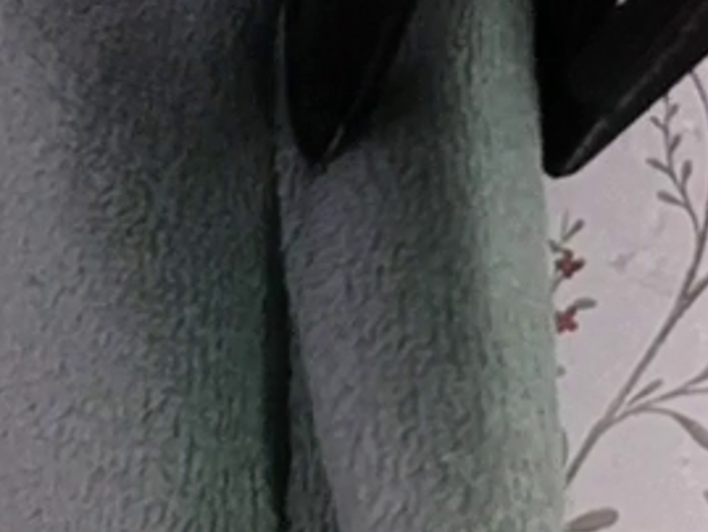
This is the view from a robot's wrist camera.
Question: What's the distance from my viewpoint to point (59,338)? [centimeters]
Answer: ~10.1 centimeters

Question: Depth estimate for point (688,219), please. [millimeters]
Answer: ~130 millimeters

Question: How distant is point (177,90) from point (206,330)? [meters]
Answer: ~0.031 meters

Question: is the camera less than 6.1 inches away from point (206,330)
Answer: Yes

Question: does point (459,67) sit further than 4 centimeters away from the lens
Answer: Yes

